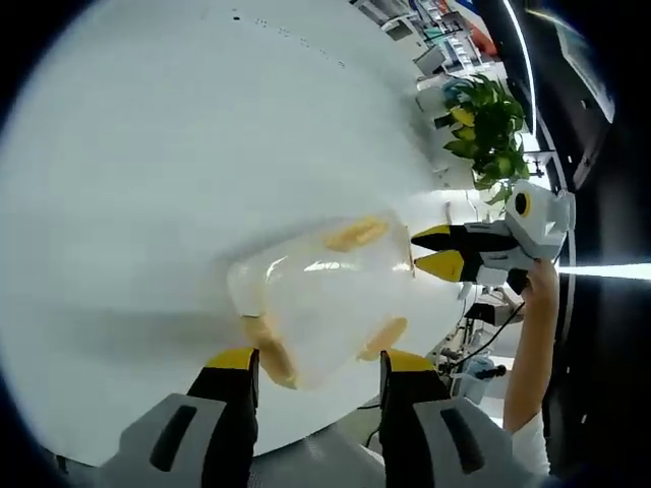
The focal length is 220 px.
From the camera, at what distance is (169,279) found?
13.2 centimetres

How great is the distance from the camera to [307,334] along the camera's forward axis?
21.6 cm

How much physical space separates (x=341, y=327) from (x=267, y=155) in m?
0.209

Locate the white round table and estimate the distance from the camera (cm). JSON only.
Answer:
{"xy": [153, 153], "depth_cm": 11.8}

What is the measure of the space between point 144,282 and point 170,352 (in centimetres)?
6.0

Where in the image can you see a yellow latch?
(267, 351)

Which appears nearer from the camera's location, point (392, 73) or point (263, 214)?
point (263, 214)

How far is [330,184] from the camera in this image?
0.242m

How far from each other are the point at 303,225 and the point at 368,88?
315 mm

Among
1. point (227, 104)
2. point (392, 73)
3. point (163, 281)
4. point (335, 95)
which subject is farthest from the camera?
point (392, 73)

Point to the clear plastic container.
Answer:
[318, 297]

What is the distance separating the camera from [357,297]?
0.269 metres

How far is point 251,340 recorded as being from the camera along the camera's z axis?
0.173m

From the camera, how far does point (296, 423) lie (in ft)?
0.660

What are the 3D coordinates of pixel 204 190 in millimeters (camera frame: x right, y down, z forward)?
(-97, -49, 152)

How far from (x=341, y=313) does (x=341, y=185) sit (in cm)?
15.5

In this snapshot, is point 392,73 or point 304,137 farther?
point 392,73

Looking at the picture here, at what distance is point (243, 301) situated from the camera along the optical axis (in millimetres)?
173

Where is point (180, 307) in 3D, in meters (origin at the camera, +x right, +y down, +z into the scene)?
(-0.112, 0.044, 0.137)

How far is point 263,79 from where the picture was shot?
0.181 m

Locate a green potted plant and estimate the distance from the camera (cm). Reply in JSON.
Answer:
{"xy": [484, 114], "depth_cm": 30.4}
